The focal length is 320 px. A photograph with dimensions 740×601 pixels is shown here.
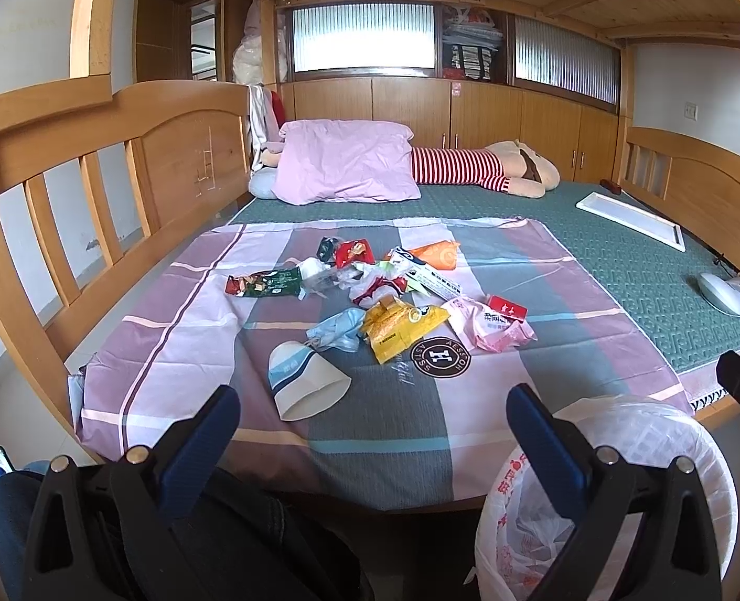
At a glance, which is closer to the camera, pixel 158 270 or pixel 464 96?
pixel 158 270

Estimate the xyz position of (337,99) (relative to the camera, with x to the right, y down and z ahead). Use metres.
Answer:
(-0.160, -0.972, 1.342)

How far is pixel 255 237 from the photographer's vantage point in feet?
2.585

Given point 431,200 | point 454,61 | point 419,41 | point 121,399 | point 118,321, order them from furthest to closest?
point 454,61 → point 419,41 → point 431,200 → point 118,321 → point 121,399

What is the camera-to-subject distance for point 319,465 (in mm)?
304

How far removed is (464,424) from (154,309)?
0.557 m

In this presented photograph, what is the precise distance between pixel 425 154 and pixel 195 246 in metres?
0.910

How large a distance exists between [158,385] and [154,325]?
6.08 inches

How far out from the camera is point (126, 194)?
50.9 centimetres

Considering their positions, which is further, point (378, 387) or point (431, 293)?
point (431, 293)

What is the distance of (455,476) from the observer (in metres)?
0.294

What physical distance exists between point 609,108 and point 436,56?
42.39 inches

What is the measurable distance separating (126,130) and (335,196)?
678 millimetres

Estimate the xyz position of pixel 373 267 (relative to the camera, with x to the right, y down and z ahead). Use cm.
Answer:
(0.6, -5.1, 50.3)

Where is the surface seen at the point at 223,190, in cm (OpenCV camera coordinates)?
(-48.7, -36.3, 94.8)

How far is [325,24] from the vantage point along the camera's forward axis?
116.5 centimetres

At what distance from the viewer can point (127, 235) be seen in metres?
0.529

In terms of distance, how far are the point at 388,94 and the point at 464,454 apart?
1540 mm

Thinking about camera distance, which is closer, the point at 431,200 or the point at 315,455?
the point at 315,455

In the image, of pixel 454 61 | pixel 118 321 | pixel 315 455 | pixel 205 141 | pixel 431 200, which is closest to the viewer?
pixel 315 455

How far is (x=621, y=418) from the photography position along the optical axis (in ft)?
0.794

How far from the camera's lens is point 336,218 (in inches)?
35.08

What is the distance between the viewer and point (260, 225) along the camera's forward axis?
34.02 inches
